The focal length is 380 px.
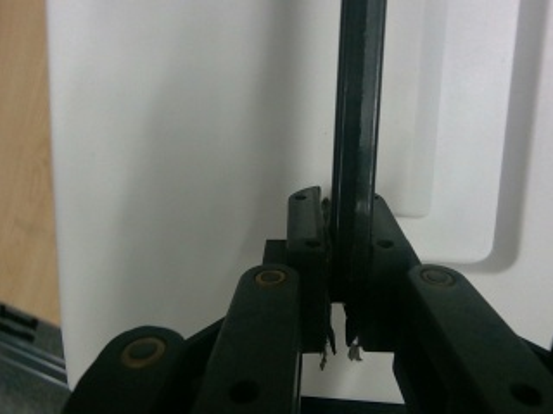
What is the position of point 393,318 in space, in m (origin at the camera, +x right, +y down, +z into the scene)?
(0.025, 0.024, 0.079)

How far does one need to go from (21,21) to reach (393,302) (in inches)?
15.25

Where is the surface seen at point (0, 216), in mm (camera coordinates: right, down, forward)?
(-252, 9, 355)

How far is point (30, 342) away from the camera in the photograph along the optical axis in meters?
1.025

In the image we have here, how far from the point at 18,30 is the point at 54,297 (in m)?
0.237

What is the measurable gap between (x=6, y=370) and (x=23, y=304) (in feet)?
2.938

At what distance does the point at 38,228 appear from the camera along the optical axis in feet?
1.153

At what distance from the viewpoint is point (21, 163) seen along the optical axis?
1.133 ft

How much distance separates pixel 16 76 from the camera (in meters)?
0.334

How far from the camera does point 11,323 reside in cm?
106.0

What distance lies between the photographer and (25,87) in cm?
33.5

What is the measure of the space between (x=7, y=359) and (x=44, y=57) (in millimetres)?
1023

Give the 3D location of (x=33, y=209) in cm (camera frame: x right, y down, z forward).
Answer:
(-21.9, 0.2, 35.0)

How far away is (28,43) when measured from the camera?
32.9cm

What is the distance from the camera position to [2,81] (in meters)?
0.337

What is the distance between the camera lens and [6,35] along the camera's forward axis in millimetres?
330
